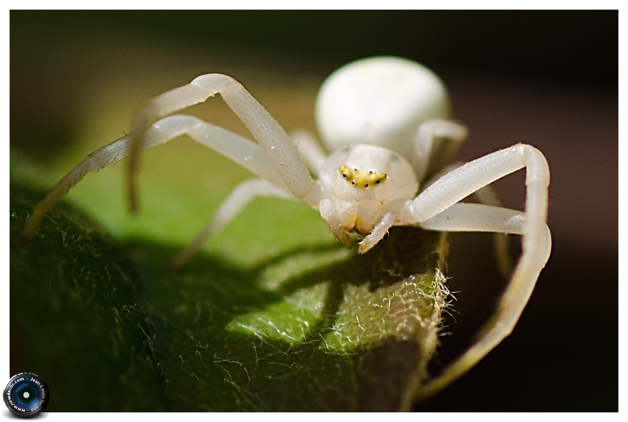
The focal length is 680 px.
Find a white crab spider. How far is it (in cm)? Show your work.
Location: (359, 170)
Endpoints: (137, 117), (544, 215)
Apparent size = sqrt((544 - 137)**2 + (215 - 117)**2) = 419 px
Actual size ~ 1.3 cm
Depth = focal length * actual size / apparent size = 680 * 1.3 / 419 = 2.1 cm
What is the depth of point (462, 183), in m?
0.021
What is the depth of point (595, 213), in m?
0.032
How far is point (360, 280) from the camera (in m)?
0.021
